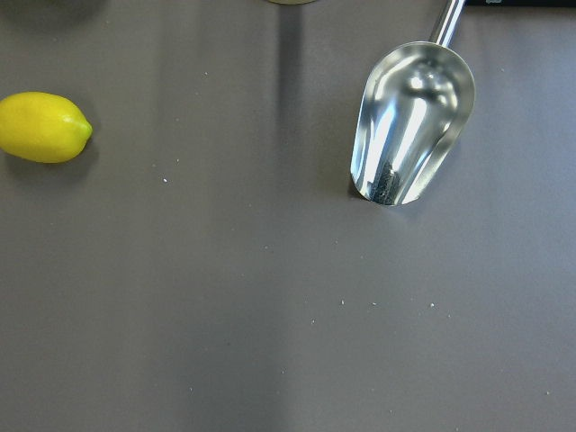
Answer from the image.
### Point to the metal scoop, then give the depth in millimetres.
(415, 121), 384 mm

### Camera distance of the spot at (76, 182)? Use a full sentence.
The z-distance from the camera to the spot at (76, 182) is 410 mm.

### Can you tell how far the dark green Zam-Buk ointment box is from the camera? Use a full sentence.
The camera can't see the dark green Zam-Buk ointment box from here.

